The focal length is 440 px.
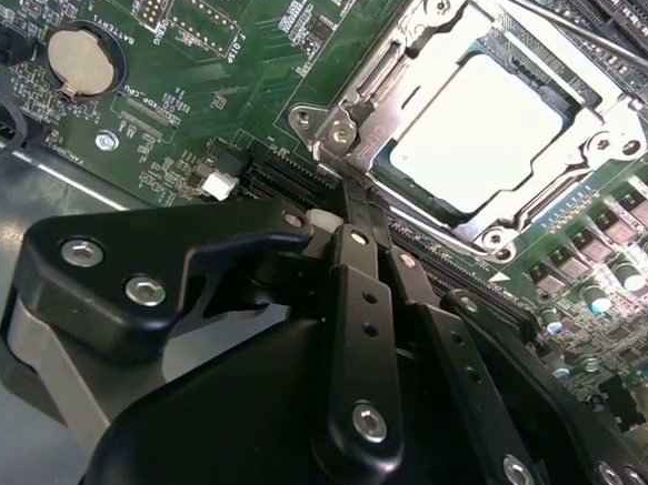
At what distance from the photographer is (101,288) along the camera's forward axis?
0.068 metres

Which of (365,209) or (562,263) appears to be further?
(562,263)

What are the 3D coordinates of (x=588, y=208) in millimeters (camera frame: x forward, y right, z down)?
(159, 96, -13)

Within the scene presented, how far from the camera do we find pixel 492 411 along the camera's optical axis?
0.076 meters

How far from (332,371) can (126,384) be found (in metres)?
0.031

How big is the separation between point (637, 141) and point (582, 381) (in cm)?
12.7

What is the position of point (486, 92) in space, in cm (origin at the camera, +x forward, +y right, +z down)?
(12.9, 4.8, -4.4)

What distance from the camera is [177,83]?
0.460 ft

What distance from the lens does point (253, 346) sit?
0.251 ft

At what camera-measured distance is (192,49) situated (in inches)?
5.26

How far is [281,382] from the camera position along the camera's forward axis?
72 mm

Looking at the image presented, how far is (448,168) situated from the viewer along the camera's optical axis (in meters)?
0.144

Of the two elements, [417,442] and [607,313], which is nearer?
[417,442]

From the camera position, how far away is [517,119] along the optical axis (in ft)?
0.437

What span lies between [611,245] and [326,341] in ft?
0.457

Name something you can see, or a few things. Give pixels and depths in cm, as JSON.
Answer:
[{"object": "green circuit board", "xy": [226, 68], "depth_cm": 13.6}, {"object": "round coin battery", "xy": [78, 61], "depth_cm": 13.2}]

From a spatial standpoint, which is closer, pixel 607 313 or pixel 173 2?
pixel 173 2

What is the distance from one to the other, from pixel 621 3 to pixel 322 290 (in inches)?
4.49
